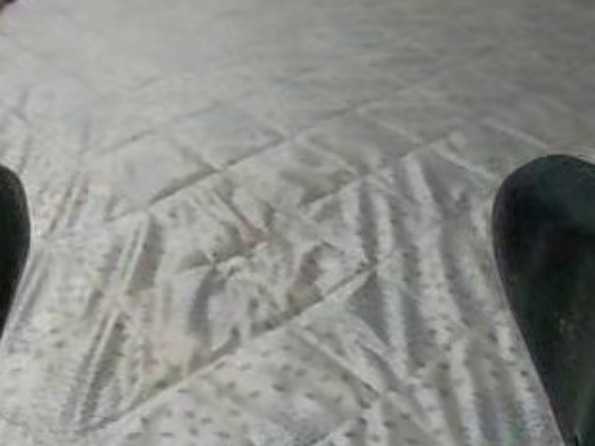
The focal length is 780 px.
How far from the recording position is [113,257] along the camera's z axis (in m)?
0.649

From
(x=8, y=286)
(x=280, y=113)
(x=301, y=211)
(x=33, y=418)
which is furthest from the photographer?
(x=280, y=113)

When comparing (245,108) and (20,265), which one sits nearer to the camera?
(20,265)

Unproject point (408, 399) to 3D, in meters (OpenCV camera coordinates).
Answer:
(0.075, 0.121, 0.559)

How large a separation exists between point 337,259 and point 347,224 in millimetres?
49

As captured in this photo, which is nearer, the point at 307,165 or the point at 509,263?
the point at 509,263

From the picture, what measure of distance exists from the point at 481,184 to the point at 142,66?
0.422 m

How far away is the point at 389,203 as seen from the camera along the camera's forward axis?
28.87 inches

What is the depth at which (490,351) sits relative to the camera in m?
0.601

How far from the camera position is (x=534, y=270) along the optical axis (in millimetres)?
95

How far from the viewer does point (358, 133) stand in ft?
2.721

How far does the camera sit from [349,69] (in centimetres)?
93.7

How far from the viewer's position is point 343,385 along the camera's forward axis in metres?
0.564

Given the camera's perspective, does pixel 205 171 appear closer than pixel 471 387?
No

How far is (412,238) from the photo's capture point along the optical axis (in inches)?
27.48

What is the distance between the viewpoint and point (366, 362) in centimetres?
58.1

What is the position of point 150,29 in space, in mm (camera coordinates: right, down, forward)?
(-195, -255, 996)

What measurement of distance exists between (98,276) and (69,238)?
57mm

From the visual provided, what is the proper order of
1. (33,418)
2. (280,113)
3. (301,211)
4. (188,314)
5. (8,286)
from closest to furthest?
(8,286)
(33,418)
(188,314)
(301,211)
(280,113)

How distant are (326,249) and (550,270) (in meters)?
0.588

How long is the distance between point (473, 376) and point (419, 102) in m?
0.391

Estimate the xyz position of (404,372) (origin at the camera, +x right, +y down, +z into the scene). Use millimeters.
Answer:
(75, 106, 578)

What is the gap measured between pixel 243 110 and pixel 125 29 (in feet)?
0.836
